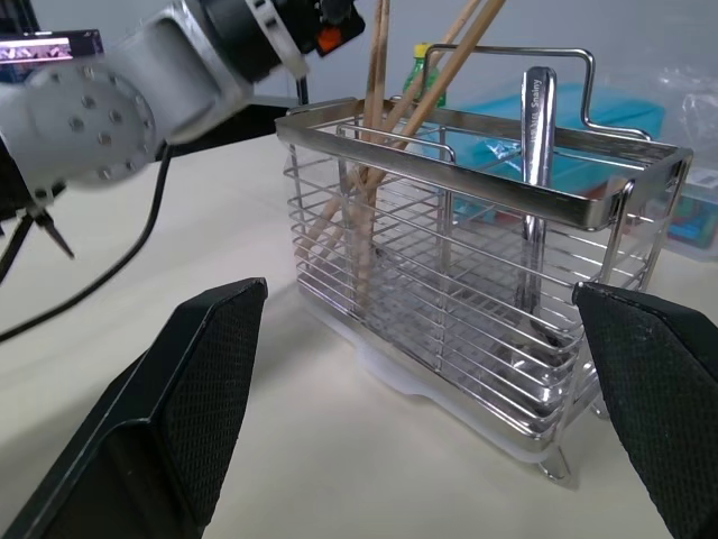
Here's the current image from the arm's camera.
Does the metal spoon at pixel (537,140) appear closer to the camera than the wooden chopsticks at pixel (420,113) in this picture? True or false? True.
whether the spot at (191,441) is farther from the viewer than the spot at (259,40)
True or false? False.
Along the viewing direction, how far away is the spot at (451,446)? Roughly 0.231 m.
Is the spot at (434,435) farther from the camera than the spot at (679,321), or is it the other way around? The spot at (434,435).
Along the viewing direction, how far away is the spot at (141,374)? Roughly 0.062 m.
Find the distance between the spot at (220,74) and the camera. Roughly 0.224 m.
